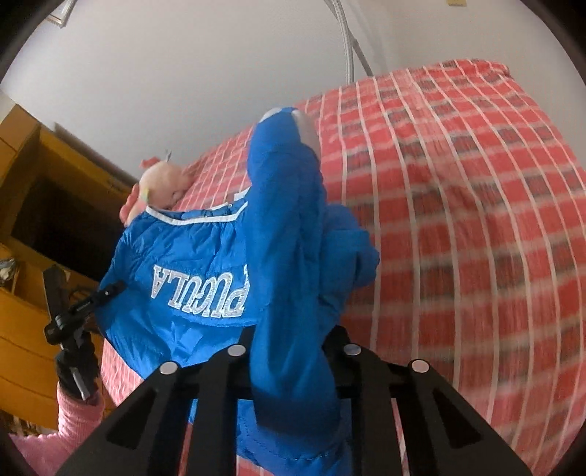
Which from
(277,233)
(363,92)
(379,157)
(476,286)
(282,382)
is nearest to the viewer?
(282,382)

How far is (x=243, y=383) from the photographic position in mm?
68

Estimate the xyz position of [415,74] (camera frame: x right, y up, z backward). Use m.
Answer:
(0.285, 0.402, -0.348)

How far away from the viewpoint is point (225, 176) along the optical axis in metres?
0.545

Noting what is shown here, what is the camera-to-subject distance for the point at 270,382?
66 mm

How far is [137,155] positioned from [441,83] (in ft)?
5.934

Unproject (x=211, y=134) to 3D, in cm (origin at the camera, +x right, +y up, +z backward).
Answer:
(-45.5, 63.8, -109.6)

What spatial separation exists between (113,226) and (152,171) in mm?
2095

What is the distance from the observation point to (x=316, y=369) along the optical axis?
0.068 meters

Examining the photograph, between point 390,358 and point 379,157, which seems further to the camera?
point 379,157

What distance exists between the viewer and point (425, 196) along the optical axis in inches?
9.76

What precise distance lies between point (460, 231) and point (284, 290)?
0.232 m

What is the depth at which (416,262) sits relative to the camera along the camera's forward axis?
0.226 meters

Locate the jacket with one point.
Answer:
(205, 256)

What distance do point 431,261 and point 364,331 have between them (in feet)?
0.352

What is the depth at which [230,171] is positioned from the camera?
53.9 centimetres

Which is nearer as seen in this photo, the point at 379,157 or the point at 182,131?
the point at 379,157

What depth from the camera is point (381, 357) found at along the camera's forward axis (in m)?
0.204

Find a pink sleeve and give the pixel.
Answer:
(73, 420)
